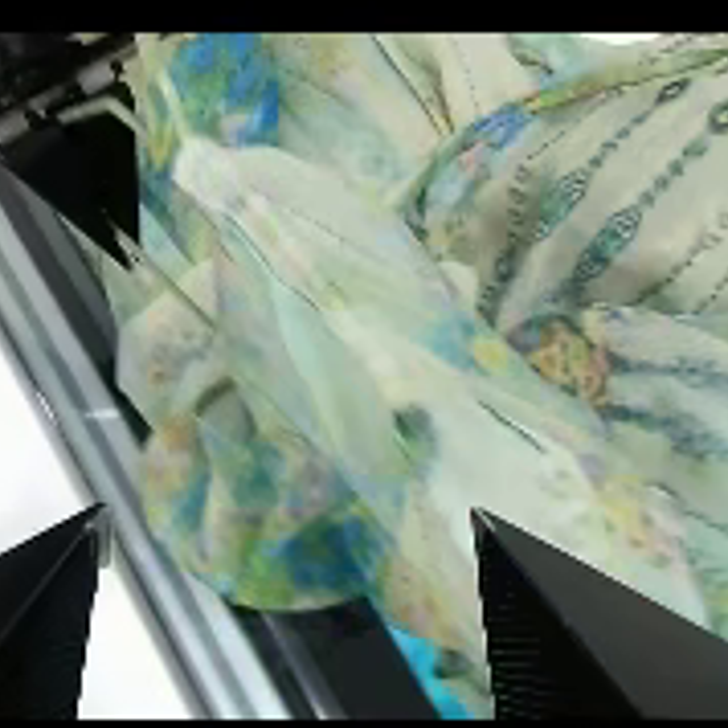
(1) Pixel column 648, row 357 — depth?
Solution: 0.450 m
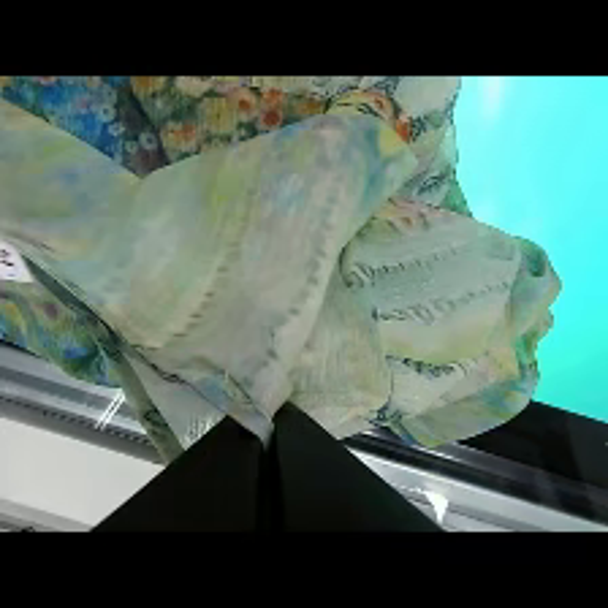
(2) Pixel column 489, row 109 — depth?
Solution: 0.316 m
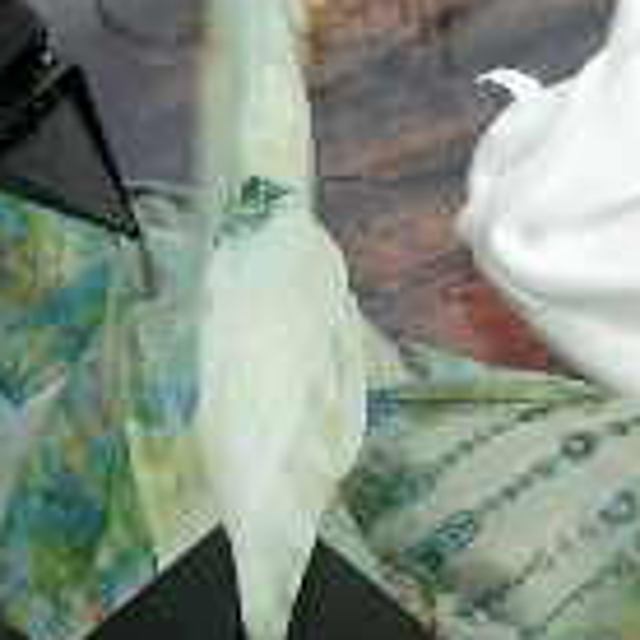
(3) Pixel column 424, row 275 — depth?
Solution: 0.617 m
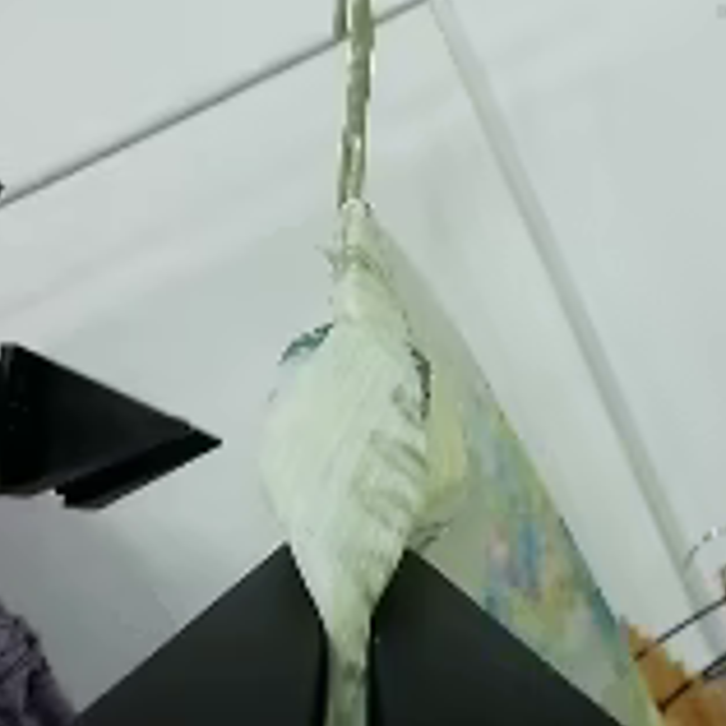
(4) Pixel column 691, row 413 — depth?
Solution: 1.139 m
